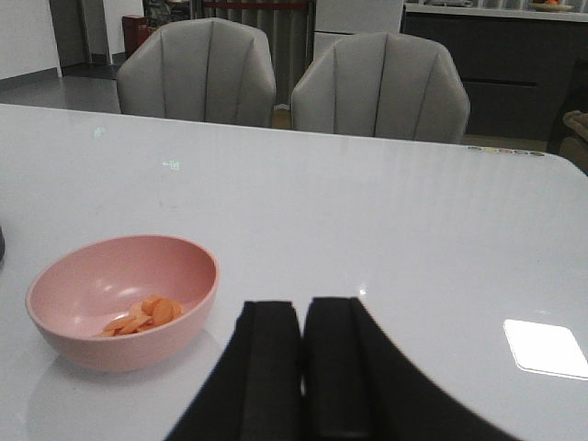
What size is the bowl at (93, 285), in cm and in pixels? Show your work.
Real span ≈ 12.7 cm
Opposite edges: (36, 325), (216, 280)
Span in pixels = √((216 − 36)² + (325 − 280)²) = 186 px
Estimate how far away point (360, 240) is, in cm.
52.6
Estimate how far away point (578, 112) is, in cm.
149.4
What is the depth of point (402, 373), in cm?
8.5
